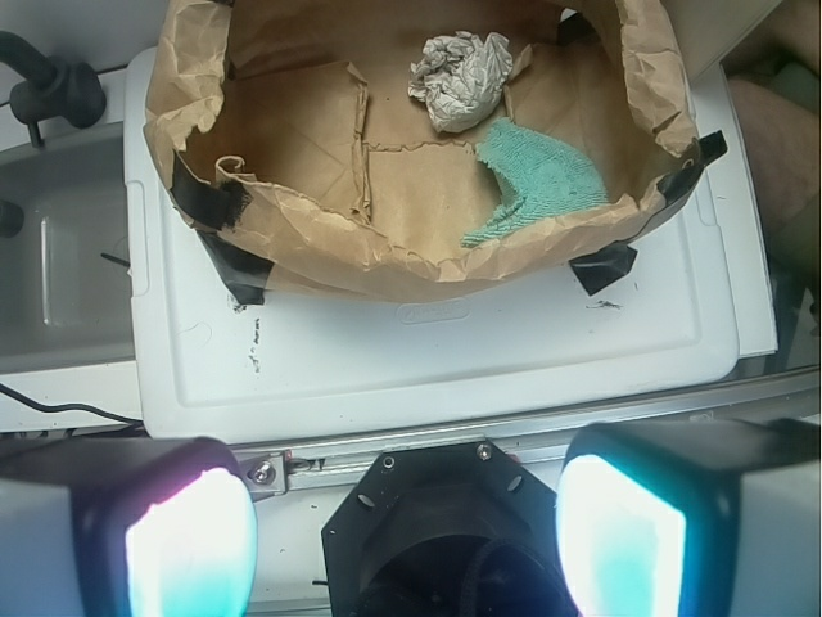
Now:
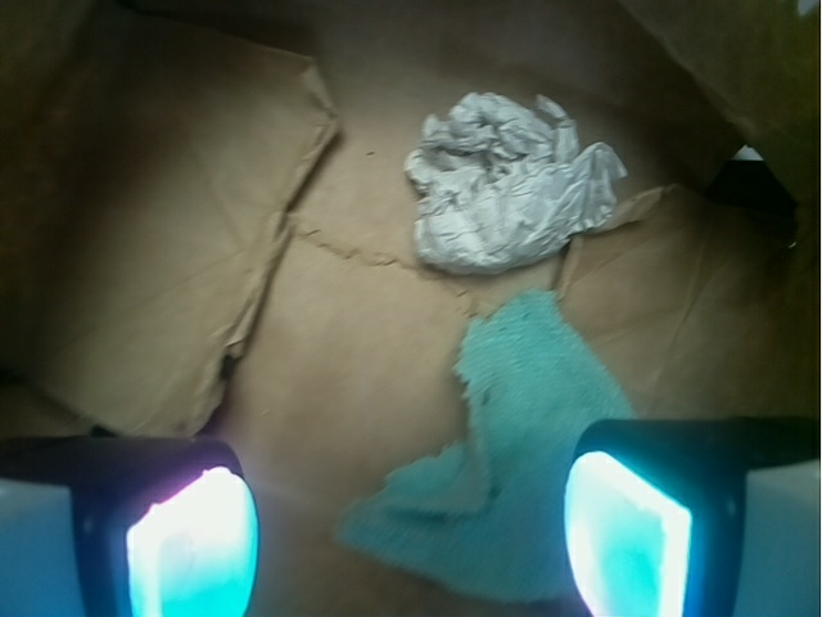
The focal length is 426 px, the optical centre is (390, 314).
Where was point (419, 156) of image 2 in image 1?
[413, 87]
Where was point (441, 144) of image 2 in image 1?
[423, 72]
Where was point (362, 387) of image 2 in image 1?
[437, 209]
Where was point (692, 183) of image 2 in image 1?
[548, 42]
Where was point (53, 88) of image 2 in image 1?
[217, 125]
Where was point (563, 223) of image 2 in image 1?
[494, 77]
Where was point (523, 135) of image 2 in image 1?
[458, 46]
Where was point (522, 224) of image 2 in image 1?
[476, 82]
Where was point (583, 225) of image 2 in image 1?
[504, 76]
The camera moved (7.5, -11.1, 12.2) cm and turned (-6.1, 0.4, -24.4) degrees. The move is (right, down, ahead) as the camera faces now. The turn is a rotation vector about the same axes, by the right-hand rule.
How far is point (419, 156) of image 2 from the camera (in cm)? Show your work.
In image 1: (413, 87)
Lens distortion: small
With the camera's turn undone = (413, 87) rotated by (6.1, -0.4, 24.4) degrees = (519, 59)
Shift in x = 519 - 419 = 100 px
Pixels from centre = 519 - 390 = 129 px
Depth = (focal length * move right - pixels from centre * move ahead) / shift = (426 * 7.5 - 129 * 12.2) / 100 = (3195 - 1573.8) / 100 = 1621.2 / 100 = 16.2 cm
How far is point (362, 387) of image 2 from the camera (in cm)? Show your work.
In image 1: (437, 209)
Lens distortion: small
With the camera's turn undone = (437, 209) rotated by (6.1, -0.4, 24.4) degrees = (485, 190)
Shift in y = 190 - 387 = -197 px
Pixels from centre = 190 - 314 = -124 px
Depth = (focal length * move down - pixels from centre * move ahead) / shift = (426 * (-11.1) - (-124) * 12.2) / (-197) = (-4728.6 - (-1512.8)) / (-197) = -3215.8 / (-197) = 16.3 cm
